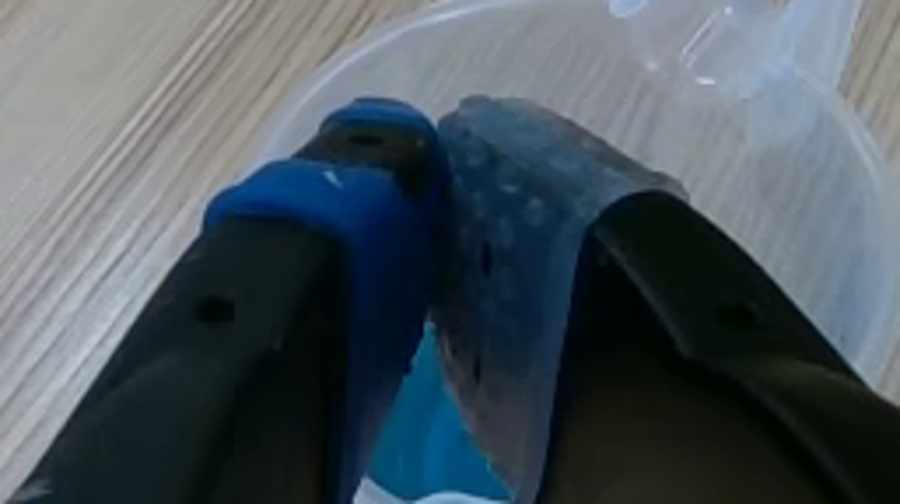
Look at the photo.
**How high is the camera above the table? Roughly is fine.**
246 millimetres

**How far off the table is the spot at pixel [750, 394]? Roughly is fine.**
174 millimetres

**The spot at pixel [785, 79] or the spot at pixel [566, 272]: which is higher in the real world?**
the spot at pixel [566, 272]

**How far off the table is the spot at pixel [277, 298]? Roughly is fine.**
174 millimetres

